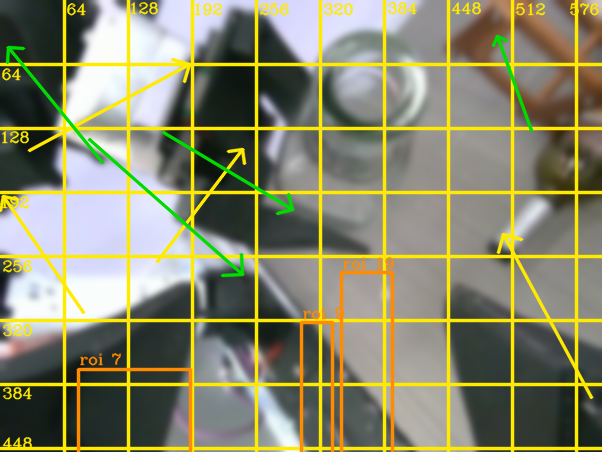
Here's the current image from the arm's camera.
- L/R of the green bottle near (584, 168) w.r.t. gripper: right
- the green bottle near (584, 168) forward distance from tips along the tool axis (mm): 216
